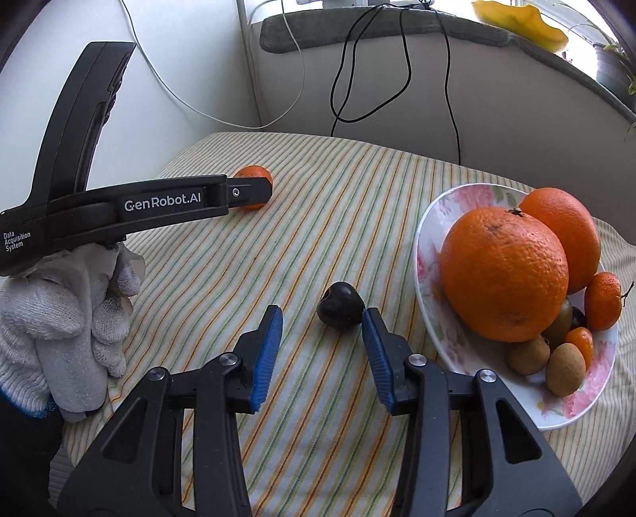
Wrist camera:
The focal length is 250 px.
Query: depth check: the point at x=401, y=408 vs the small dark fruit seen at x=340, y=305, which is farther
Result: the small dark fruit seen at x=340, y=305
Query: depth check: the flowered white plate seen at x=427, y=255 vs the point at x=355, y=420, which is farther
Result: the flowered white plate seen at x=427, y=255
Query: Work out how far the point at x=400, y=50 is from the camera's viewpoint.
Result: 0.254 m
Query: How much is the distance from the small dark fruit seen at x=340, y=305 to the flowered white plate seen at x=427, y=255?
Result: 0.054 m
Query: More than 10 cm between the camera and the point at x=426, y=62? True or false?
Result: true
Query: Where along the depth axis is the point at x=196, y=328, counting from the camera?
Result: 0.135 m
